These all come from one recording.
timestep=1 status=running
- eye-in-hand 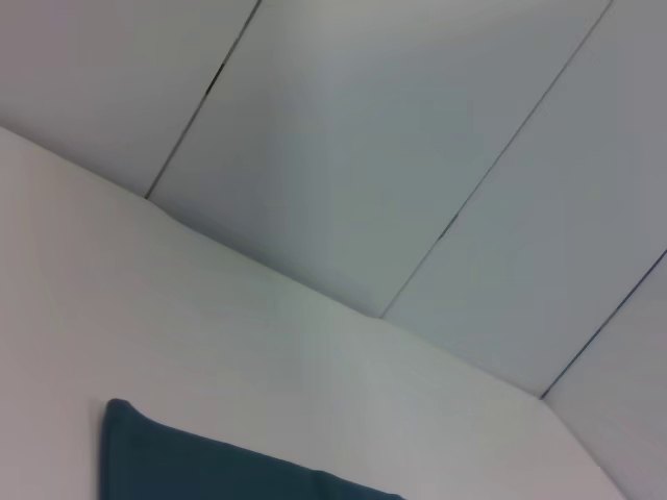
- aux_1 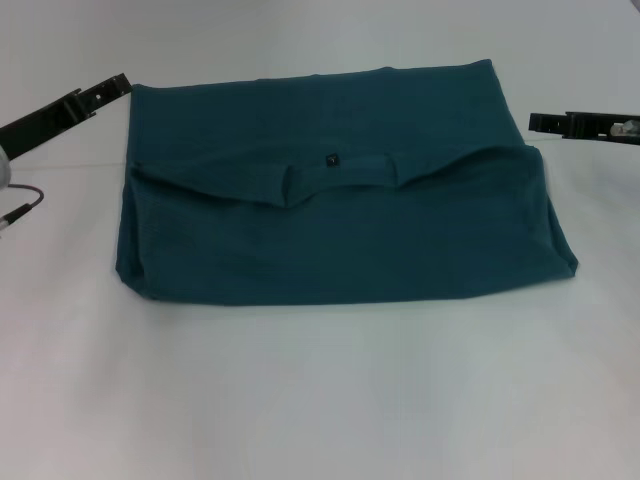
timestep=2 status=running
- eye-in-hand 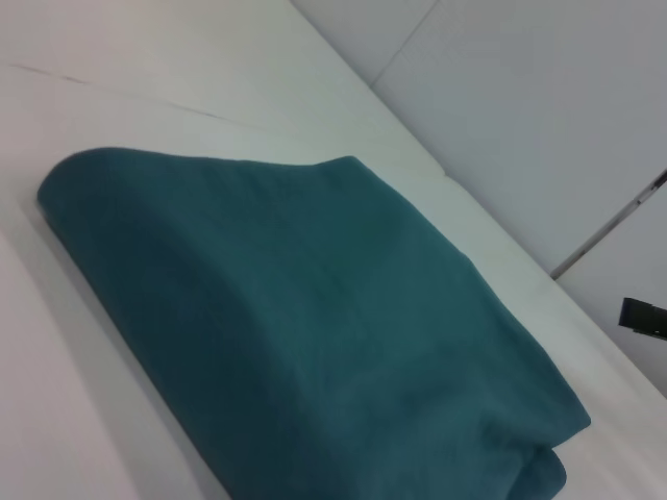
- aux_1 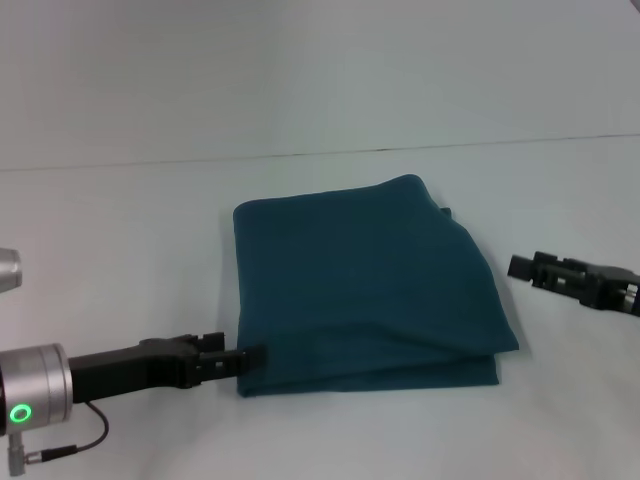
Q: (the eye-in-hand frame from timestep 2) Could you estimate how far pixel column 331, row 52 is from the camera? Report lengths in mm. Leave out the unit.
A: 940
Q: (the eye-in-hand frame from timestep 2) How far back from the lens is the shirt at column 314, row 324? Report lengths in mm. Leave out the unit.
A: 271
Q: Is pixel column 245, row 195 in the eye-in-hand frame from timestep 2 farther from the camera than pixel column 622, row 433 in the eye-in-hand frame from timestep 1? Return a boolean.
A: False
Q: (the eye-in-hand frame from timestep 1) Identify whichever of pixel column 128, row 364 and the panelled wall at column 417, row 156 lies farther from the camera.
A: panelled wall at column 417, row 156
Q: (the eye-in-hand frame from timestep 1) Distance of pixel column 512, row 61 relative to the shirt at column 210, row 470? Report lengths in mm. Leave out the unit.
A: 657
